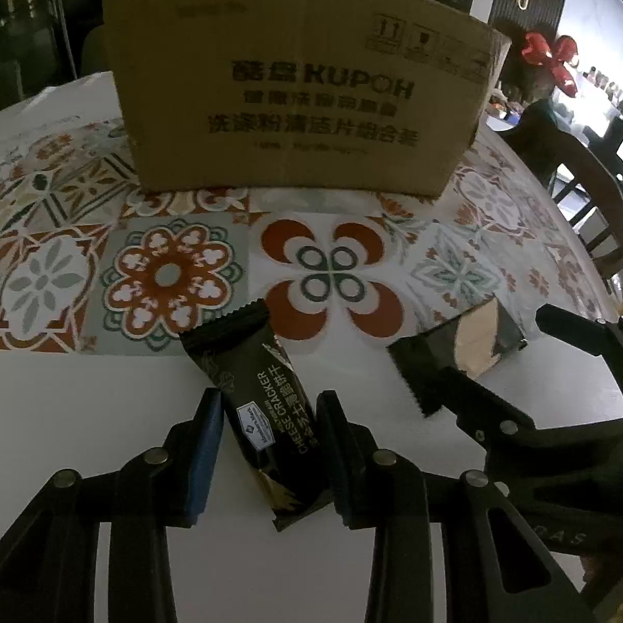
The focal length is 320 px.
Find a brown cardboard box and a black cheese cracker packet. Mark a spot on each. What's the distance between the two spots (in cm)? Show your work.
Brown cardboard box: pixel (249, 77), depth ≈ 13.1 cm
Black cheese cracker packet: pixel (237, 348), depth ≈ 12.7 cm
Offset across the image ≈ 14.0 cm
Depth offset = 13.1 - 12.7 = 0.4 cm
Total distance = √(offset across the image² + depth offset²) = √(14.0² + 0.4²) = 14.0 cm
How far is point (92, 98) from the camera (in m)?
0.329
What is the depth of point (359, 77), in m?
0.131
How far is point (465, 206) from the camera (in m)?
0.216
